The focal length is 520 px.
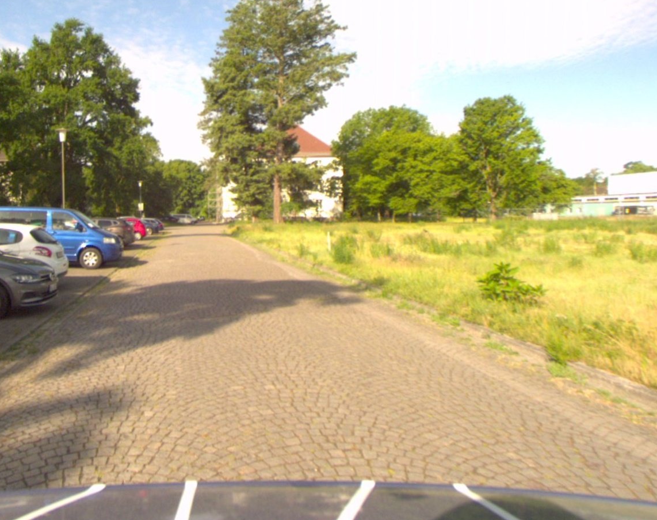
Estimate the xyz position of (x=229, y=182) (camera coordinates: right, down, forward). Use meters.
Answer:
(-11.32, -8.70, 57.84)

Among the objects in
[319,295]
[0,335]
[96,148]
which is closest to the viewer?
[0,335]

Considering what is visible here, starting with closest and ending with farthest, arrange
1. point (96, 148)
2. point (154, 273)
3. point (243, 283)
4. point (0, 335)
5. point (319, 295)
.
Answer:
point (0, 335) < point (319, 295) < point (243, 283) < point (154, 273) < point (96, 148)

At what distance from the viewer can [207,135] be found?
54614mm

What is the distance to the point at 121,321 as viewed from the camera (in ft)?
26.3

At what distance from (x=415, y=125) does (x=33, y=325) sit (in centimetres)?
7841

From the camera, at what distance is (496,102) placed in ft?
164

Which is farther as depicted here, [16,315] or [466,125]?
[466,125]

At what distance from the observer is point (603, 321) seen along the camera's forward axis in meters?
8.85

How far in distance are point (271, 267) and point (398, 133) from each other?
51.5 meters

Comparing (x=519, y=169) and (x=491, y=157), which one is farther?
(x=491, y=157)

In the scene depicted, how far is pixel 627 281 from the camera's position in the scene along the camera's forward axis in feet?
45.5

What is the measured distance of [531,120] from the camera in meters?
50.5

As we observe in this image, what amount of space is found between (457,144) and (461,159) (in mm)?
6677

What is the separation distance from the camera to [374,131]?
78.0 metres

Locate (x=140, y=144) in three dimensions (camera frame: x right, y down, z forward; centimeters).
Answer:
(-2347, -1435, 6127)

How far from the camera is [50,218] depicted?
48.2 feet

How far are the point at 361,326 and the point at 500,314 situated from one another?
1.89 meters

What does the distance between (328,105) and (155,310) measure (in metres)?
48.6

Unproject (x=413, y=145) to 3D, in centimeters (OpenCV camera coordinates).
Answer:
(862, -1287, 6196)

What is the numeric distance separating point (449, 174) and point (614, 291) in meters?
45.2

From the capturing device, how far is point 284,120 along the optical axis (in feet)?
185
